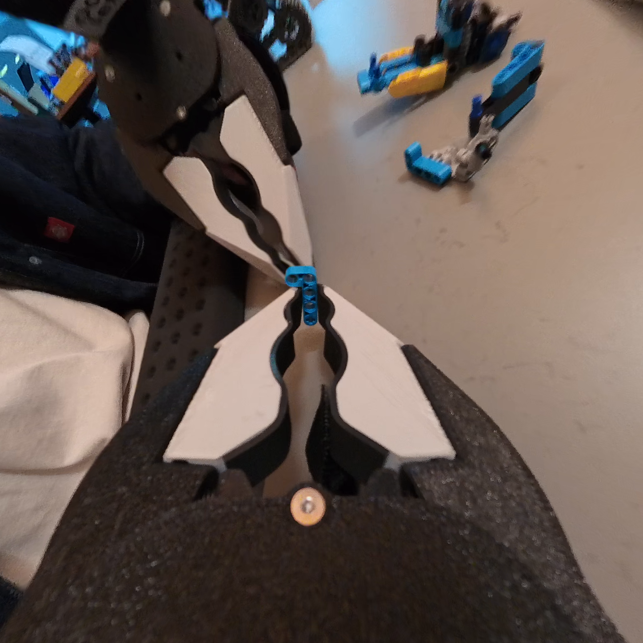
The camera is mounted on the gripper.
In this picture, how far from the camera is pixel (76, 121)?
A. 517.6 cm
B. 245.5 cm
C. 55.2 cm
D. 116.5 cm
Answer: B
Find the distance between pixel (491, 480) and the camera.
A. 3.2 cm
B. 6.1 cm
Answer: B
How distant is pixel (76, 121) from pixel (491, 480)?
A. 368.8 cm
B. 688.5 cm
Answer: A
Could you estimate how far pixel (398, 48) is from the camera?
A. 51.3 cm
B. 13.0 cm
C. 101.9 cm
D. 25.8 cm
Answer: D
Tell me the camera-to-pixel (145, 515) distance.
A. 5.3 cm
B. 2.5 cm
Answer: A
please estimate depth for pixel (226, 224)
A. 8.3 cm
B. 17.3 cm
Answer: B
